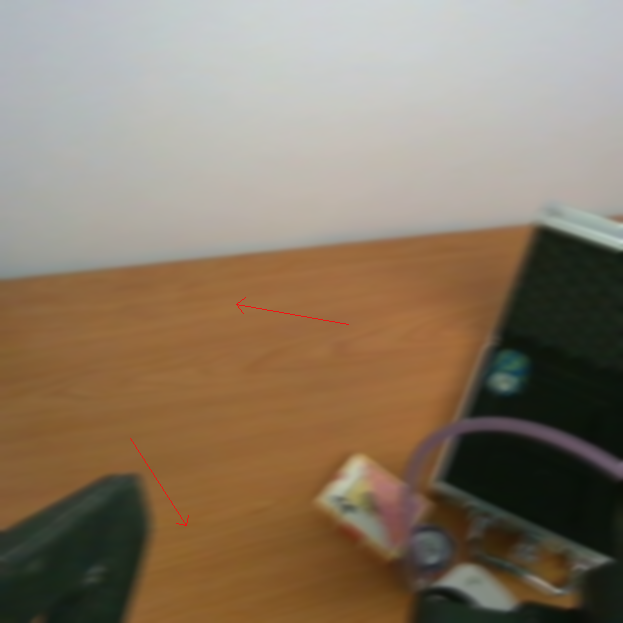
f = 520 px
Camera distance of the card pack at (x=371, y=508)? about 0.489 metres
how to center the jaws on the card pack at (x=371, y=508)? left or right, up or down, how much left: 0.010 metres / down: 0.297 metres
